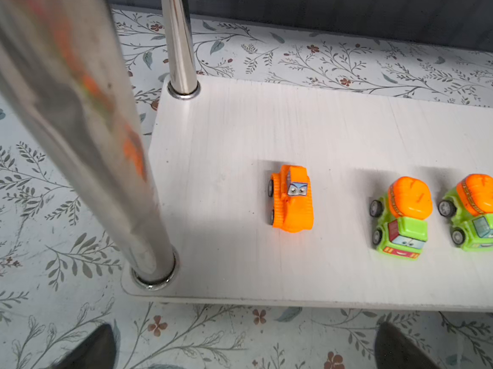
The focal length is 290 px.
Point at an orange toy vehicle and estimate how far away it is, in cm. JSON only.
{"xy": [288, 187], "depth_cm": 20.1}
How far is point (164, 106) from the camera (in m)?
0.260
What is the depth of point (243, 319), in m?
0.239
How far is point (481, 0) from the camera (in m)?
0.464
